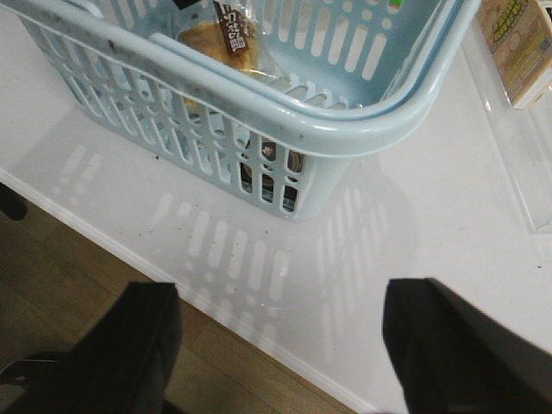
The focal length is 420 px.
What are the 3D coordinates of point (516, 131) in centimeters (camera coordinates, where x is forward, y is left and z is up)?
(44.6, -25.2, 6.8)

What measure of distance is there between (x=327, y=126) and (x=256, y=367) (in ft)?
3.06

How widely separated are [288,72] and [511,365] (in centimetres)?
41.4

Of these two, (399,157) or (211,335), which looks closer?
(399,157)

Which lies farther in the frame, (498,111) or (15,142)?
(498,111)

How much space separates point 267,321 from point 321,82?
249 millimetres

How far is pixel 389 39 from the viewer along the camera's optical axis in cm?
37.7

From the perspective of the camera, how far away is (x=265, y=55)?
457 millimetres

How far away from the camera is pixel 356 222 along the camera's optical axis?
388 mm

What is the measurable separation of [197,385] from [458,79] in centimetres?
85.7

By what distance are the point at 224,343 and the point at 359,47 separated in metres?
0.83

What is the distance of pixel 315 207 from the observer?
347mm

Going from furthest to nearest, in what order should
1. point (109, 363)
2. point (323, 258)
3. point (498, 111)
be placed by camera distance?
1. point (498, 111)
2. point (323, 258)
3. point (109, 363)

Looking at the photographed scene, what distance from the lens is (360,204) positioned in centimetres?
39.5

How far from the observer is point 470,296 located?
0.36 m

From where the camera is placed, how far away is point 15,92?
42.4 cm

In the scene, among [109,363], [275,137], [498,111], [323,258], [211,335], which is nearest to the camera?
[109,363]

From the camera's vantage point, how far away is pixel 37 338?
39.63 inches

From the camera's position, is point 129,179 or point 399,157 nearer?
point 129,179

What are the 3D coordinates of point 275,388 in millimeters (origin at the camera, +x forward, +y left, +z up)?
(1004, -5, -450)

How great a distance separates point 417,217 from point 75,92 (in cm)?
32.5

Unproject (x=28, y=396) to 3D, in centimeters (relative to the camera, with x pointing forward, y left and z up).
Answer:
(7.2, 4.1, -3.4)

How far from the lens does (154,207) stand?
379mm
